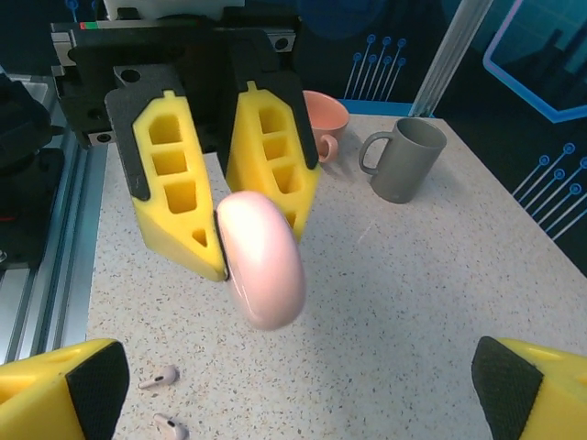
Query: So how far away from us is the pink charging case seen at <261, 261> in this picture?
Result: around 4.2 inches
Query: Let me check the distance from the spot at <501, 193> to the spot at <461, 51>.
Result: around 13.2 inches
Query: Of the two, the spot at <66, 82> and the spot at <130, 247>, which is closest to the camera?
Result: the spot at <66, 82>
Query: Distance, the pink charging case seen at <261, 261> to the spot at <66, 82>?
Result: around 4.2 inches
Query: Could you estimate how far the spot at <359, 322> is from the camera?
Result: around 16.7 inches
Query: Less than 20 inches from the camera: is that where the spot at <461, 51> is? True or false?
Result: false
